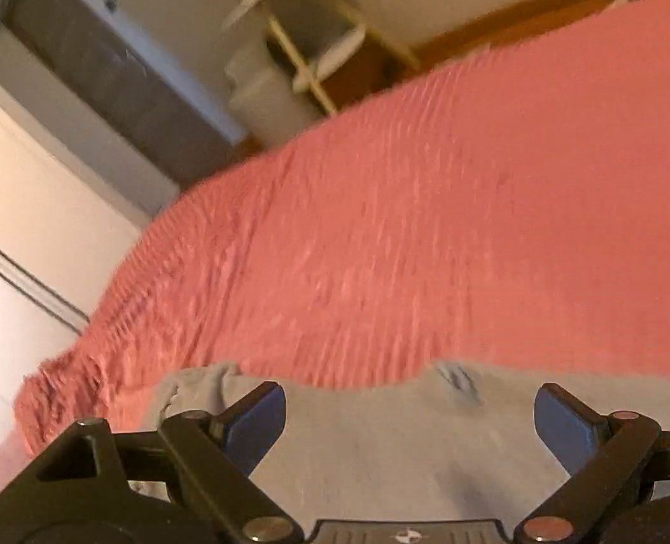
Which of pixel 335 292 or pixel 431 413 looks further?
pixel 335 292

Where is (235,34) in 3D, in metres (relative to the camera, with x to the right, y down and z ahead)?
(-0.536, -1.178, 2.150)

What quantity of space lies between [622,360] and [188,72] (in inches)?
108.97

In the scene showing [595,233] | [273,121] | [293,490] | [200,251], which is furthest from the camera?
[273,121]

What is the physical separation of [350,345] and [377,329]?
0.085 feet

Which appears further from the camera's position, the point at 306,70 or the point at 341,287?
the point at 306,70

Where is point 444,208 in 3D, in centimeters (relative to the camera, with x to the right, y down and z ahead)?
(8.7, -5.1, 37.2)

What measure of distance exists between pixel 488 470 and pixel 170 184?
3416 mm

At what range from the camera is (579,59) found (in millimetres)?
356

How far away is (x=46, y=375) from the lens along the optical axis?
2.768ft

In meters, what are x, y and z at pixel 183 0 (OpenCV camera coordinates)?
(-0.816, -1.355, 2.052)

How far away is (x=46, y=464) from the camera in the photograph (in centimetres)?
7.1

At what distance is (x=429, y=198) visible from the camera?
0.392 metres

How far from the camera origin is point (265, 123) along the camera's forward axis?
6.658ft

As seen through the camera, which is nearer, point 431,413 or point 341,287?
point 431,413

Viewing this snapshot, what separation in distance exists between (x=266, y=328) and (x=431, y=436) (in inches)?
9.42

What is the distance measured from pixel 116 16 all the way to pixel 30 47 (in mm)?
961

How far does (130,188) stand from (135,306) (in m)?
2.699

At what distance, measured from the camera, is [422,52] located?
1838 mm

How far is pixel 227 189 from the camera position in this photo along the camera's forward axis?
81.1 centimetres

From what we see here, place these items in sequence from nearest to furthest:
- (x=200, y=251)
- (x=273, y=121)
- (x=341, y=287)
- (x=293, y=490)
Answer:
(x=293, y=490)
(x=341, y=287)
(x=200, y=251)
(x=273, y=121)

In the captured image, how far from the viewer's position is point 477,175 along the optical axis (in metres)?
0.364

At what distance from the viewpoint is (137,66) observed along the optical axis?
101.12 inches
